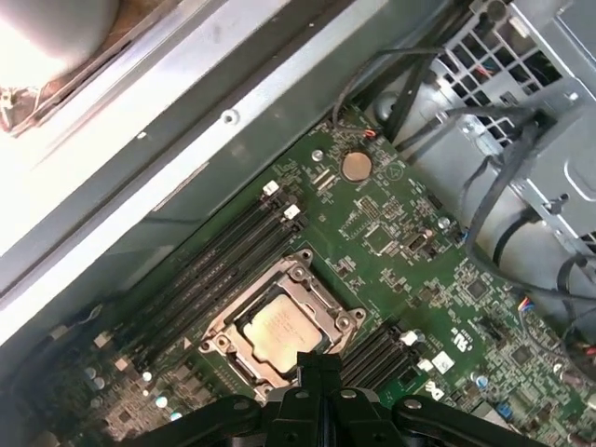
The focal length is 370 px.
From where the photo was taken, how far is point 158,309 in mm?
257

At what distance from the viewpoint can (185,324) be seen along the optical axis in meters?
0.256

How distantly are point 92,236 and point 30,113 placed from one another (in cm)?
23.7

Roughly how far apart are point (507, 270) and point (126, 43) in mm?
341

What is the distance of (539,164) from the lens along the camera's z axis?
18.2cm

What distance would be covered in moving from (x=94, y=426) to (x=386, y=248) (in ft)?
0.798

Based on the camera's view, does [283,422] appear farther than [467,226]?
No

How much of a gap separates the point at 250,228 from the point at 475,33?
0.604 ft

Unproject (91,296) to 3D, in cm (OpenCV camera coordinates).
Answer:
(-12.3, 4.1, 21.8)

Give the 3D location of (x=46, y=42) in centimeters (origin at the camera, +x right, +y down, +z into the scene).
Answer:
(-18.0, -13.3, 26.1)

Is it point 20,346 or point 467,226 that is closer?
point 20,346

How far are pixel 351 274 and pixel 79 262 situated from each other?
188 mm

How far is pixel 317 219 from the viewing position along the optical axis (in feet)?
0.862

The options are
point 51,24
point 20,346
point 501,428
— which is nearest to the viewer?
point 501,428

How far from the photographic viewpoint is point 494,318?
26.8cm

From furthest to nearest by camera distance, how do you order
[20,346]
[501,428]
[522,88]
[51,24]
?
[51,24], [522,88], [20,346], [501,428]

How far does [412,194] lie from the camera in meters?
0.265

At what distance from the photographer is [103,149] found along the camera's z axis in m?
0.281

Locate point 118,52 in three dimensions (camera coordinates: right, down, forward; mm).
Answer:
(-138, -135, 280)

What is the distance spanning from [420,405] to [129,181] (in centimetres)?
10.9

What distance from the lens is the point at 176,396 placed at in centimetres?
26.0

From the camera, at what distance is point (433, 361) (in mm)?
266

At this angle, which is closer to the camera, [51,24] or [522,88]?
[522,88]
